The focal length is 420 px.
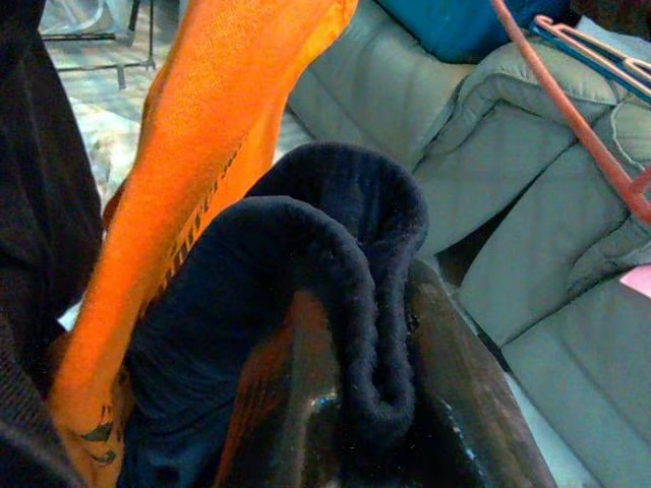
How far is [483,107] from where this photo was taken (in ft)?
2.554

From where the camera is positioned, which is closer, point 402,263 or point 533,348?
point 402,263

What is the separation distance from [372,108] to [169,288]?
2.891 ft

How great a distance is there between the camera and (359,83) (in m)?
0.922

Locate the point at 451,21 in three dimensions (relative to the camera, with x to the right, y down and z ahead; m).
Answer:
(0.234, -0.431, 0.783)

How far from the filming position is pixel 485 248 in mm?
904

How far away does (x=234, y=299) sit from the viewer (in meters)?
0.101

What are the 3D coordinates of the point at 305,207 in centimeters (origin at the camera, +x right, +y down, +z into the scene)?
(-0.5, -0.7, 8.0)

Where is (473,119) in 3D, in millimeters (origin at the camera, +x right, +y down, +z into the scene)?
(284, -249, 806)

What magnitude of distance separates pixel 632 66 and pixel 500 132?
21.8 centimetres

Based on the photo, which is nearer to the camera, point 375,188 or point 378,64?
point 375,188

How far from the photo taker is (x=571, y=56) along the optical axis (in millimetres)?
684

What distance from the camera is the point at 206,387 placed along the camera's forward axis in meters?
0.123

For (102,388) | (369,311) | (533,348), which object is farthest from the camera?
(533,348)

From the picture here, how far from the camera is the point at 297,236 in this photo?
0.272 ft

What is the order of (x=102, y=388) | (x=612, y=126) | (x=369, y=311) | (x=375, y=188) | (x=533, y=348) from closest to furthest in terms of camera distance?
(x=369, y=311)
(x=375, y=188)
(x=102, y=388)
(x=612, y=126)
(x=533, y=348)

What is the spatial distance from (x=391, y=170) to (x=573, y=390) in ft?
2.976

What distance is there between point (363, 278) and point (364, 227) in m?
0.023

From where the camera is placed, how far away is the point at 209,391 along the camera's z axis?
0.124 m

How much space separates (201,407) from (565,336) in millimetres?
825

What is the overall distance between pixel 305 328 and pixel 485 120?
842 mm

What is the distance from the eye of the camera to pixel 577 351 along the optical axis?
762 mm
